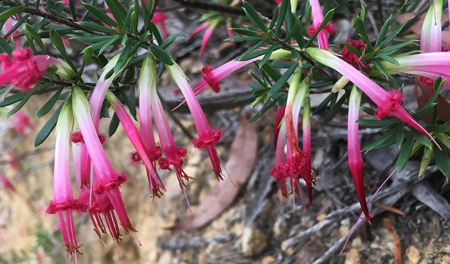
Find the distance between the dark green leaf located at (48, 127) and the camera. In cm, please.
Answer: About 13.1 centimeters.
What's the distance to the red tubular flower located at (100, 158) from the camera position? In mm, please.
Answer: About 122 millimeters.
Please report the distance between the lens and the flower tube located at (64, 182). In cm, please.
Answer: 12.6 centimeters or so.
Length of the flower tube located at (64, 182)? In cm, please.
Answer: 3.5 centimeters, roughly.
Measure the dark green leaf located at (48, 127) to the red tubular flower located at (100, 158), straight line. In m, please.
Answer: Looks like 0.018 meters.
